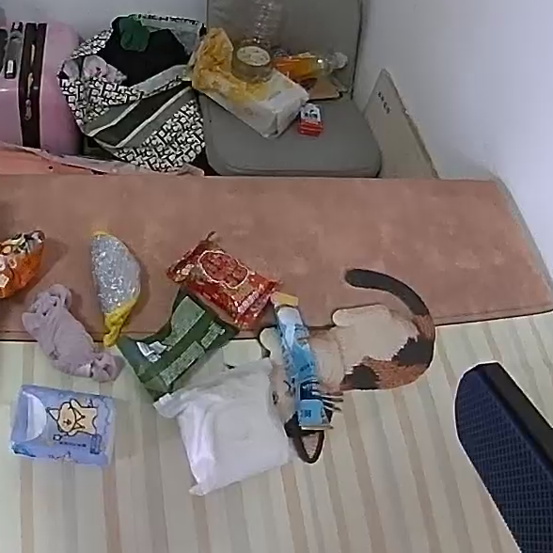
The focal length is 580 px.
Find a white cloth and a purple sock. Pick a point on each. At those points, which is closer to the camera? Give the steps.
White cloth: at (228, 425), depth ≈ 51.5 cm
Purple sock: at (70, 331), depth ≈ 56.8 cm
Depths: 51.5 < 56.8
Closer: white cloth
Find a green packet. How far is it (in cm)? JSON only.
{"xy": [178, 336], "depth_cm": 58.7}
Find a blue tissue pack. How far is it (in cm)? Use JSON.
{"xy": [64, 425], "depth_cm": 51.5}
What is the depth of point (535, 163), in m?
0.789
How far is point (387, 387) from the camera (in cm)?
61.7
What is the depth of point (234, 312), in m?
0.632
